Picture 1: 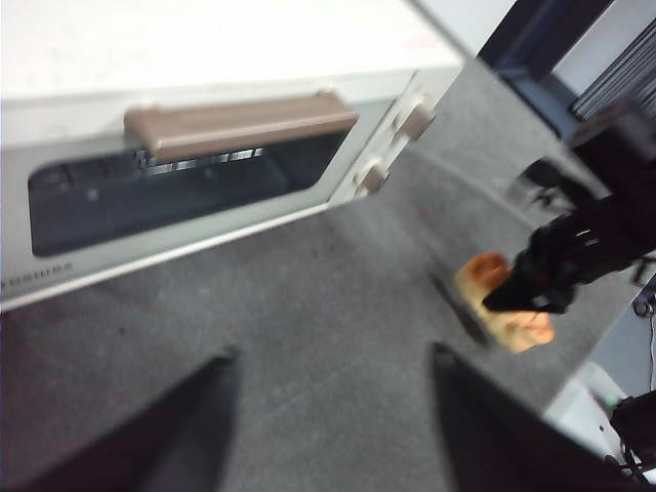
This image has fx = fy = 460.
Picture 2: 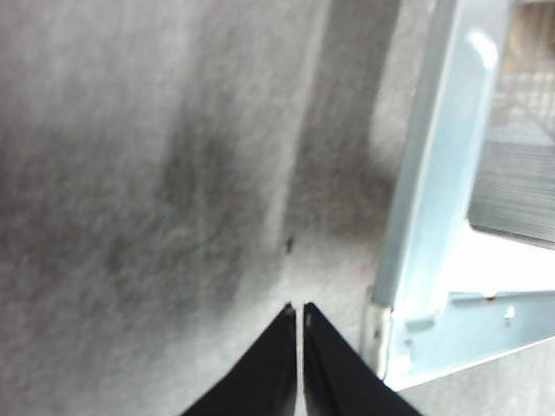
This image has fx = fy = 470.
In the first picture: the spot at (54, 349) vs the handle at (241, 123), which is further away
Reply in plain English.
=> The spot at (54, 349) is the more distant one.
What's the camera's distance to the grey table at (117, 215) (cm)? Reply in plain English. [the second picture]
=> It's about 10.4 cm away.
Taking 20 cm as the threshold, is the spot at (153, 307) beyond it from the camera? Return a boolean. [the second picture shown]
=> false
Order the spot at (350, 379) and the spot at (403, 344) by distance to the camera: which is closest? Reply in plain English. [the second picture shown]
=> It looks like the spot at (350, 379) is nearer.
